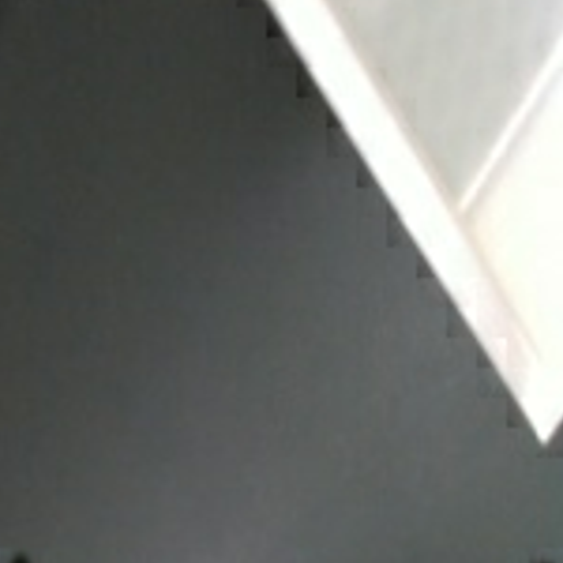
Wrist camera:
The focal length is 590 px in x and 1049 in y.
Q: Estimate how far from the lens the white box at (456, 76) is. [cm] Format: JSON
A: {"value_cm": 12.2}
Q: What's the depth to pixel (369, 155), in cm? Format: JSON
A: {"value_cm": 8.2}
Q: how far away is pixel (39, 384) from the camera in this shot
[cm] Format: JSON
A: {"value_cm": 13.3}
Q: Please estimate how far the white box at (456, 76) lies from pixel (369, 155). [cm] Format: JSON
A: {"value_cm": 4.8}
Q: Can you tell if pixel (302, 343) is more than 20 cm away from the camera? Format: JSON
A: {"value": false}
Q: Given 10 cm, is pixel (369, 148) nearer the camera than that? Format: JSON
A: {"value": true}
